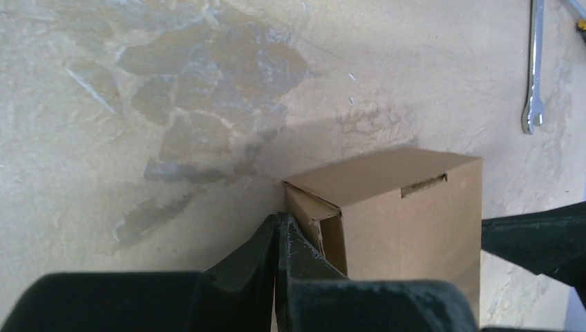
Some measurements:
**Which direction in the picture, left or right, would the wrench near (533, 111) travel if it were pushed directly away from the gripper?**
right

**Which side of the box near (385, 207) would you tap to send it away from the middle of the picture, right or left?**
left

